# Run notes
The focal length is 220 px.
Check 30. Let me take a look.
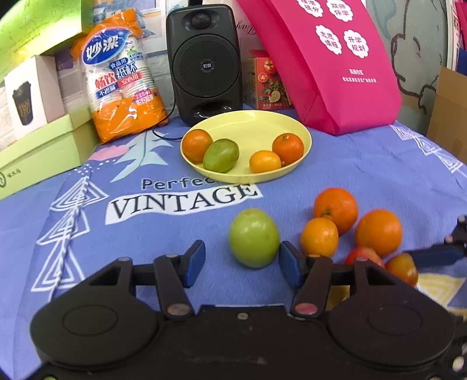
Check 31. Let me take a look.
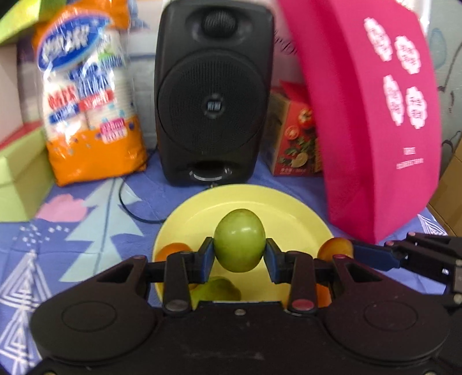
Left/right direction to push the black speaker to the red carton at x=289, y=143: right.
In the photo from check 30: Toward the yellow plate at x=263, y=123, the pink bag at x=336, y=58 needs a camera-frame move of 0.139 m to the left, 0.130 m down and 0.035 m forward.
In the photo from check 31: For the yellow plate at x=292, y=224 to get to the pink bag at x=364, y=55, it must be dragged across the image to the right.
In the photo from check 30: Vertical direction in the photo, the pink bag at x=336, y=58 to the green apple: down.
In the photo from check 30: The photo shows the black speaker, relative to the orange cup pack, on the right.
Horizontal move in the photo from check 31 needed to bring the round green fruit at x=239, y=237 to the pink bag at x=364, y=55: right.
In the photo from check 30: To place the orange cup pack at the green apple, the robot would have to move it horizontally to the right in the image.
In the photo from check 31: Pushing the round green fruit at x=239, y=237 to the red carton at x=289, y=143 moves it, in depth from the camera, farther
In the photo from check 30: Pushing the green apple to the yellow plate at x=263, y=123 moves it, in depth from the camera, farther
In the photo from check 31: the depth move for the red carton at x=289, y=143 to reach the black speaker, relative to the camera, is closer
